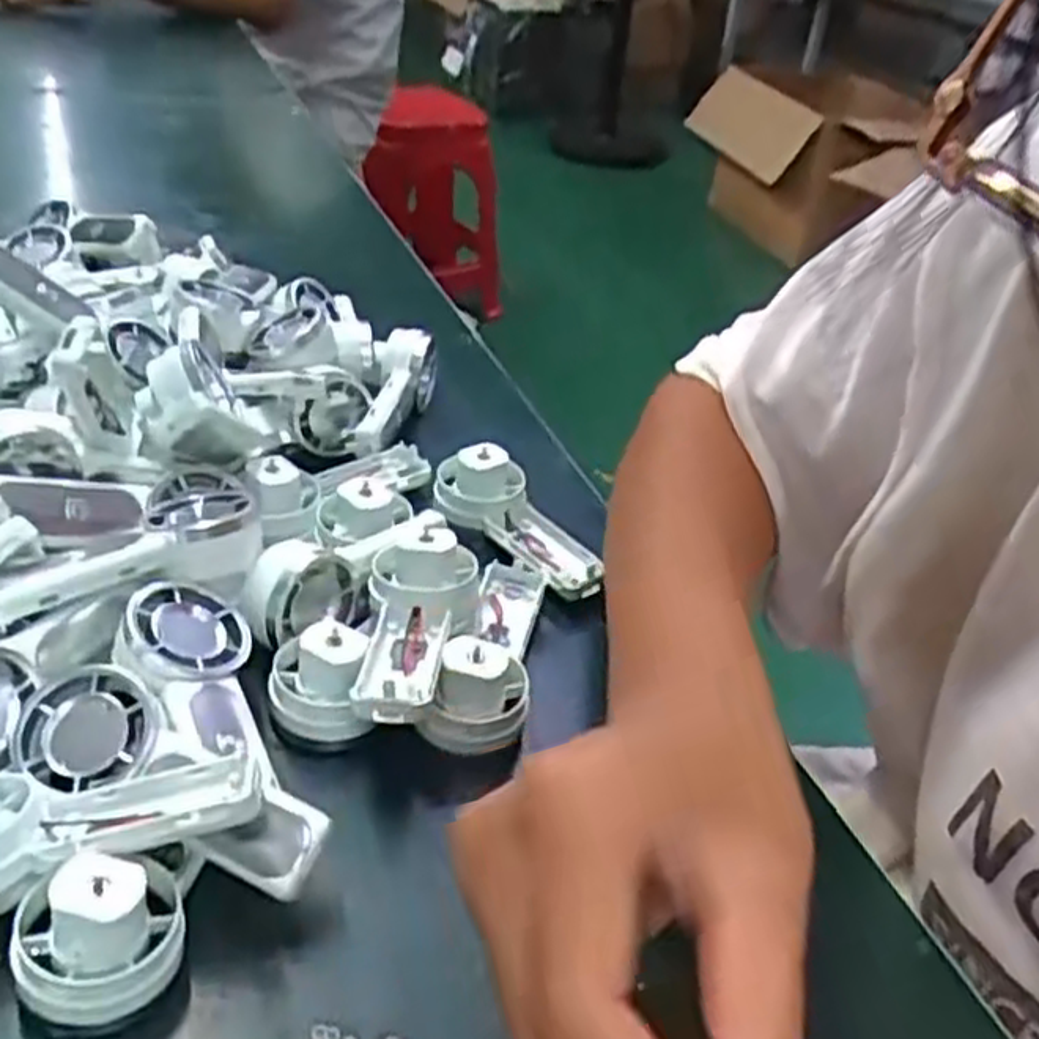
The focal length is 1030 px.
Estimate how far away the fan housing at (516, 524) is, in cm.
43.0
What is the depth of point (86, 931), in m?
0.237
